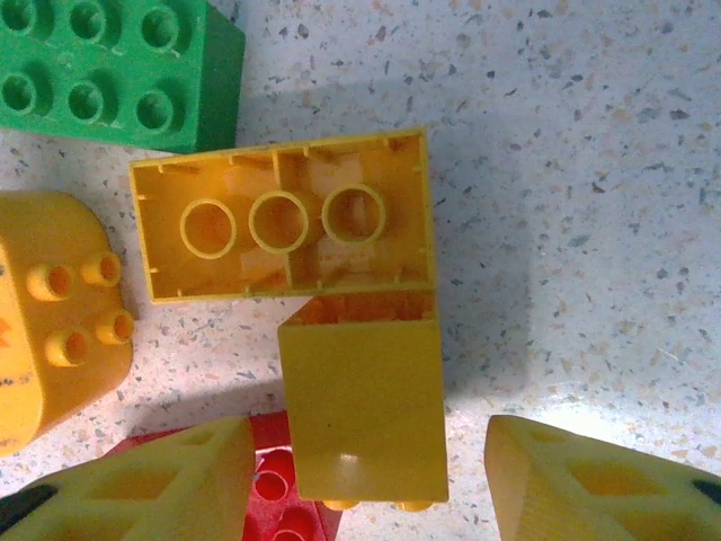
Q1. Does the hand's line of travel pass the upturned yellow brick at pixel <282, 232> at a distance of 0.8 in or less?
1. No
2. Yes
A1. 1

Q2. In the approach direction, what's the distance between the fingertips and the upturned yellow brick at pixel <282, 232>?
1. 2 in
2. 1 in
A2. 2

